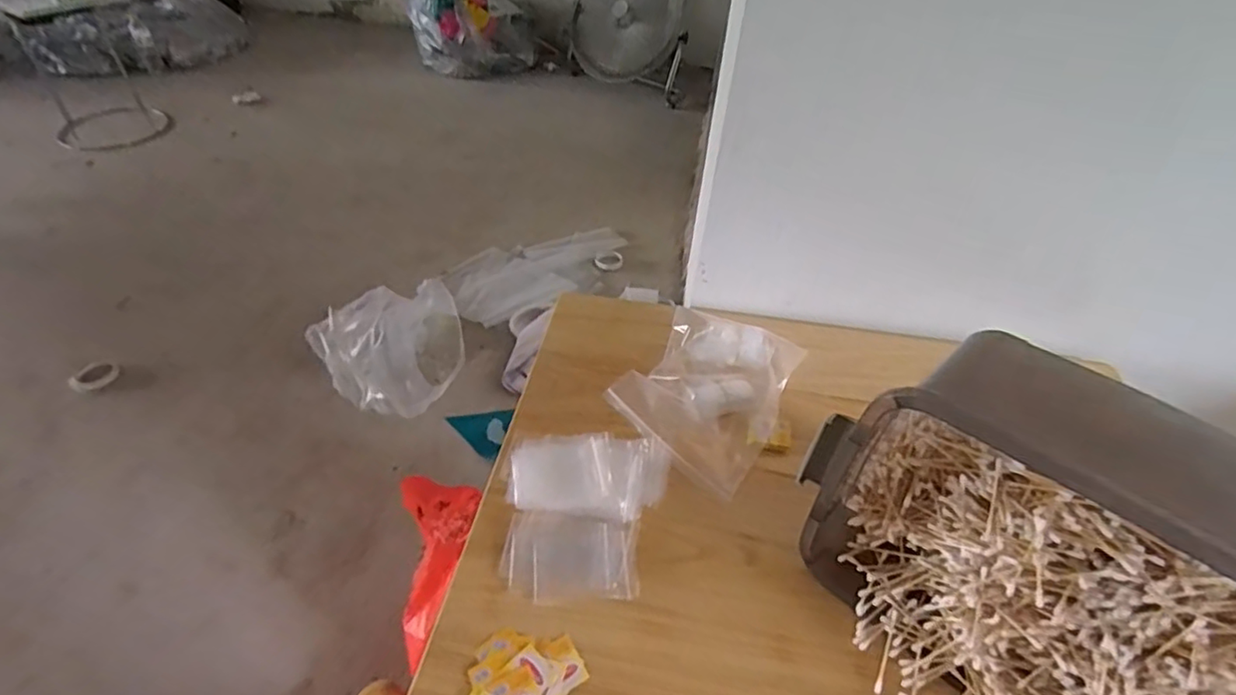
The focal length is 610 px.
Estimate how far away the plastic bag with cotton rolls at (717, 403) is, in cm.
75.4
